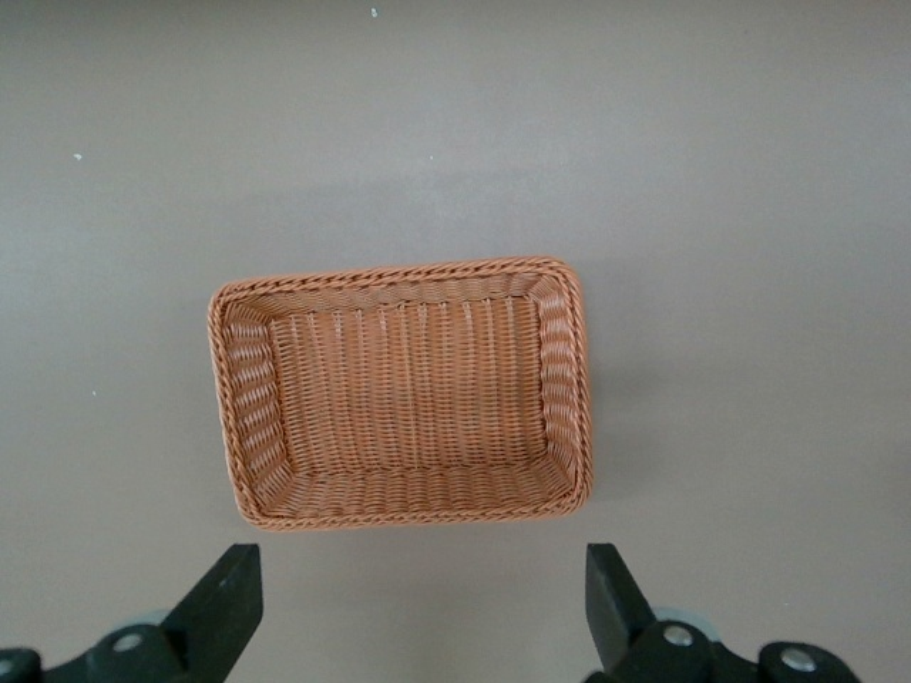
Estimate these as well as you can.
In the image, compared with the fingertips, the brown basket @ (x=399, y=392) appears higher.
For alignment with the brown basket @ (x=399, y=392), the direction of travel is left.
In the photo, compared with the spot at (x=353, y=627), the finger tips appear higher.
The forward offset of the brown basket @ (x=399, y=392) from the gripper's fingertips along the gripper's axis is 401 millimetres.
